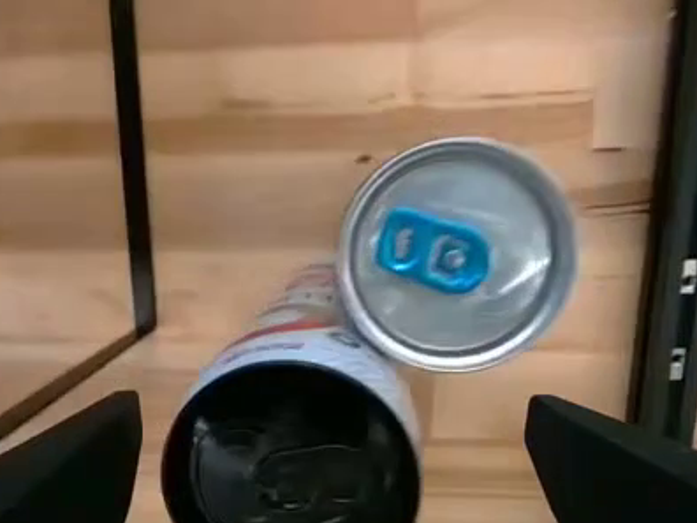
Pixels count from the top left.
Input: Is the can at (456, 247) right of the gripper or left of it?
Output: Going by the photo, right.
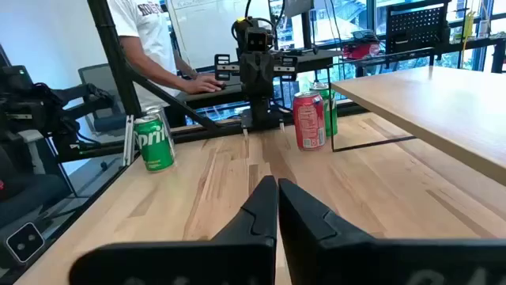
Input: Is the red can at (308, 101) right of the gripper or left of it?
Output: Going by the photo, right.
